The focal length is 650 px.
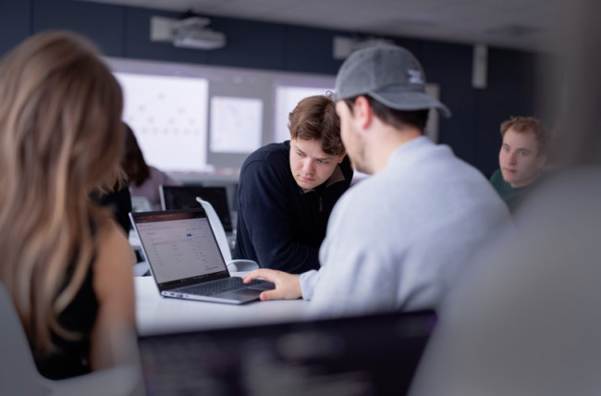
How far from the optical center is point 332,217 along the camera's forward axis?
150 cm

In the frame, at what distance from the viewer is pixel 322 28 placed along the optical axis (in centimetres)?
900

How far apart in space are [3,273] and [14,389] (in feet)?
0.62

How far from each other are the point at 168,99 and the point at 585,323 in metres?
7.97

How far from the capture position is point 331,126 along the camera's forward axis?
8.17ft

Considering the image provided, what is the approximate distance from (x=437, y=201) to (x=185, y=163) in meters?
7.36

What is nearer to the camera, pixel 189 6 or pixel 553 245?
pixel 553 245

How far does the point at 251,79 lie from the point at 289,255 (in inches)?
257

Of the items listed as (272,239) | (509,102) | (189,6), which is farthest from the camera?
(509,102)

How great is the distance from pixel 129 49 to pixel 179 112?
3.26 feet

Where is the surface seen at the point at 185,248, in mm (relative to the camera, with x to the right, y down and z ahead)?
(-384, 168, 2168)

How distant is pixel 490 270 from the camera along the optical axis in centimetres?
65

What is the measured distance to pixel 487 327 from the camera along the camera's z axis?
645 millimetres

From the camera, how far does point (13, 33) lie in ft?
24.0

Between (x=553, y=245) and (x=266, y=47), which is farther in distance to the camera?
(x=266, y=47)

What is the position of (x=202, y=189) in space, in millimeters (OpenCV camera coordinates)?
(-644, -57, 4250)

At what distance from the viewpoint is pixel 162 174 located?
15.6ft

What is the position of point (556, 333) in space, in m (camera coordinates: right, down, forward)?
(0.27, 0.14, 0.69)

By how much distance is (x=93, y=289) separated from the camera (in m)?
1.18

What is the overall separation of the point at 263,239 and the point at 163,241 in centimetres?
45

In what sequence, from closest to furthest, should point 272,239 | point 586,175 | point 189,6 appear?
1. point 586,175
2. point 272,239
3. point 189,6

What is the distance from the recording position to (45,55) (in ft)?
3.59

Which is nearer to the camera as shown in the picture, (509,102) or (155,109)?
(155,109)
